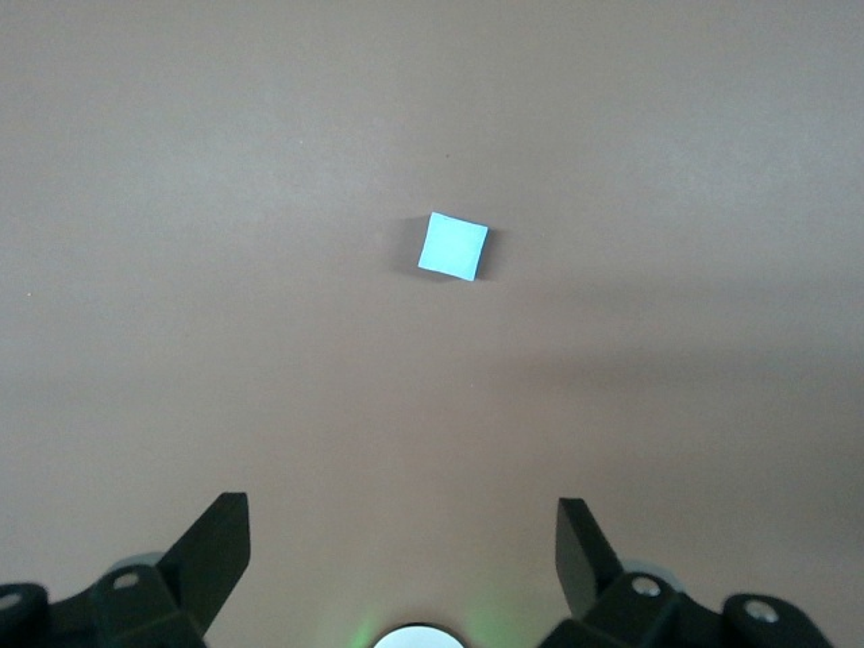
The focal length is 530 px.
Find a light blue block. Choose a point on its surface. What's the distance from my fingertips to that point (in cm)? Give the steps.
Where the fingertips would meet: at (403, 527), depth ≈ 16.4 cm
Light blue block: at (454, 242), depth ≈ 54.9 cm
Forward = object depth − fingertip depth = 54.9 − 16.4 = 38.5 cm
Right of the fingertips ≈ 2.9 cm
Down from the fingertips ≈ -15.4 cm
Straight-line distance = √(forward² + right² + down²) = √(38.5² + 2.9² + (-15.4)²) = 41.6 cm
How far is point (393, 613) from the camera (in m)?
0.696
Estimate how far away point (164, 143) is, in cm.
59.1
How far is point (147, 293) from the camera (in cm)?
62.3
